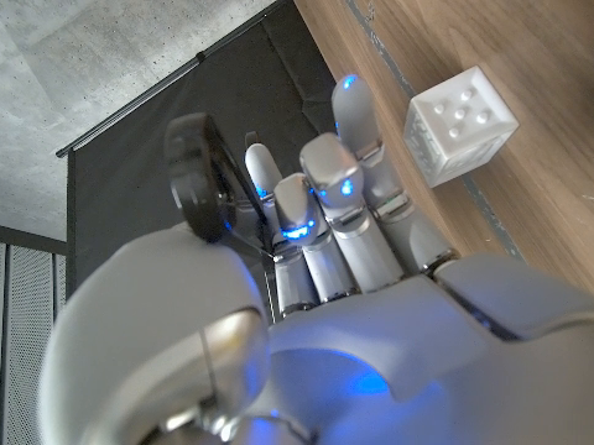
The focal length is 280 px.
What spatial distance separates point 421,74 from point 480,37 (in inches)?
3.89

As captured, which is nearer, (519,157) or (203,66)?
(519,157)

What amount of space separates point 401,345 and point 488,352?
0.016 meters

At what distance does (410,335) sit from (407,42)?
31.6 centimetres

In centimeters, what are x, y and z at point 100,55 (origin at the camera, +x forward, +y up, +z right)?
(87.9, 48.0, -61.3)

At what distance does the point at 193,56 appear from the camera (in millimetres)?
967

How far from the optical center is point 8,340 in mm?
1139

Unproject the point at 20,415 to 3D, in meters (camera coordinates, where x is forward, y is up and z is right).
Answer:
(1.054, -0.688, -1.066)

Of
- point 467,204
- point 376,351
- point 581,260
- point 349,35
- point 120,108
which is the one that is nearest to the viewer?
point 376,351

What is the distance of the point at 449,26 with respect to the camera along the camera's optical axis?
220mm

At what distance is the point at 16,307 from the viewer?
1.220m

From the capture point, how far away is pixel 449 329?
0.195ft

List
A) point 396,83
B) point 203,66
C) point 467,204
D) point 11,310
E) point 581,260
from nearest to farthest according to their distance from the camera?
1. point 581,260
2. point 467,204
3. point 396,83
4. point 203,66
5. point 11,310

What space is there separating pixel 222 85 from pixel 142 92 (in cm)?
38.2

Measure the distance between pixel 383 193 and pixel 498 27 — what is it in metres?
0.158

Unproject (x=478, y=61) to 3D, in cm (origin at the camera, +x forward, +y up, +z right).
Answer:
(20.5, 10.9, 13.4)

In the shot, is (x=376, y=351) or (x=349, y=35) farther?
(x=349, y=35)

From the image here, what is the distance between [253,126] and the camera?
0.750 metres

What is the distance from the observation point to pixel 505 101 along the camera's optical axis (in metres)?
0.195

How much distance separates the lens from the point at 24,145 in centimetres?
105.4

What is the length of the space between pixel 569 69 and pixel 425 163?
9.8cm

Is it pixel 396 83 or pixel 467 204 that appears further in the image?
pixel 396 83

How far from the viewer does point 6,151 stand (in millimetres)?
1053
